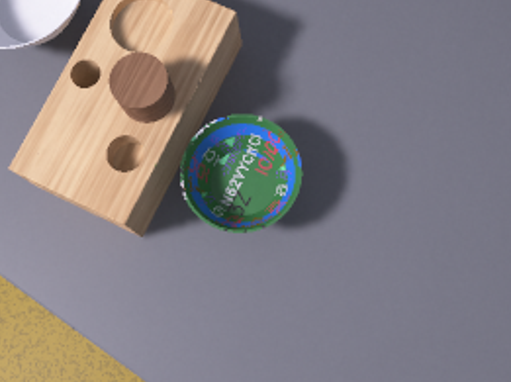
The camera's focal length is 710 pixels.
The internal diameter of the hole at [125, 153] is 0.03 metres.
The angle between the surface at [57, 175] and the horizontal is 0 deg.
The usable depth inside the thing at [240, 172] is 0.03 metres.
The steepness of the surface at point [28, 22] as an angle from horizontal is 0 deg.
